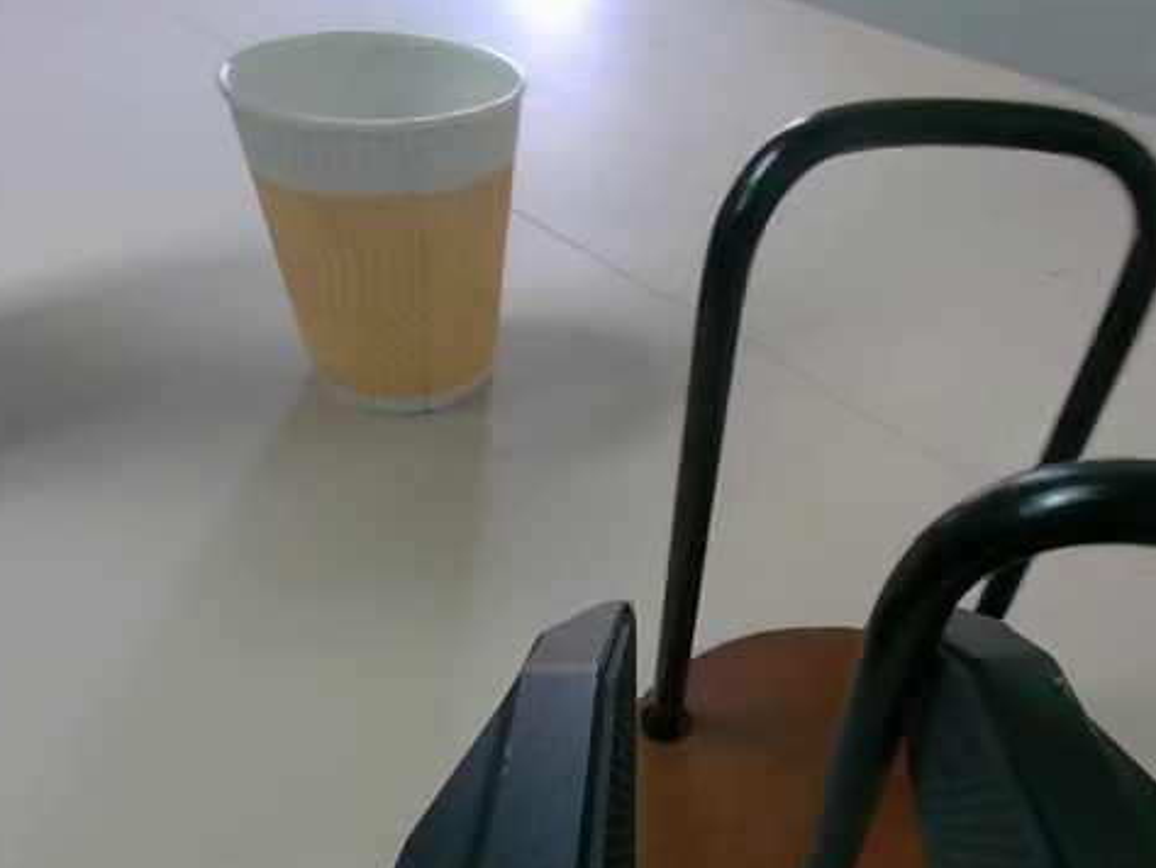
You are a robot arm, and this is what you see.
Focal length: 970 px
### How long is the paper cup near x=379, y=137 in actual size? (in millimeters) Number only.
105

